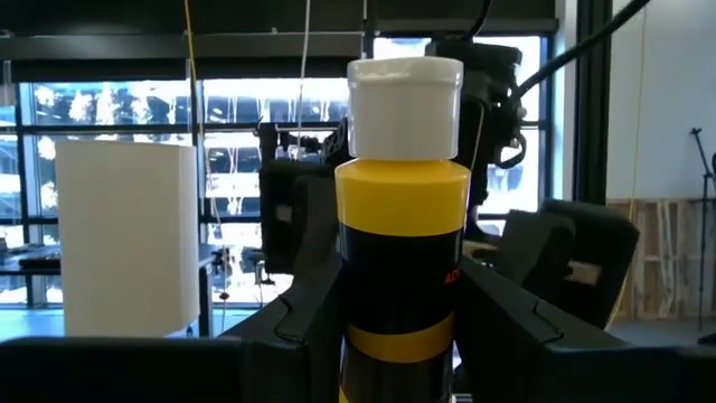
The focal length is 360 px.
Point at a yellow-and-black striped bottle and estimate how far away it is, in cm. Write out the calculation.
Pixel: (401, 185)
Opposite edges: (340, 230), (461, 230)
Apparent span = 461 - 340 = 121 px
True span: about 2.8 cm
Distance = focal length * true span / apparent span = 360 * 2.8 / 121 = 8.3 cm
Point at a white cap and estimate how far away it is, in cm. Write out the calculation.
Pixel: (404, 110)
Opposite edges: (349, 109), (459, 109)
Apparent span = 459 - 349 = 110 px
True span: about 2.4 cm
Distance = focal length * true span / apparent span = 360 * 2.4 / 110 = 7.9 cm
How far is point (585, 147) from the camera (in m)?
0.52
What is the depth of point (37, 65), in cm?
305.9
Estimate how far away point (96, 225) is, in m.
0.43
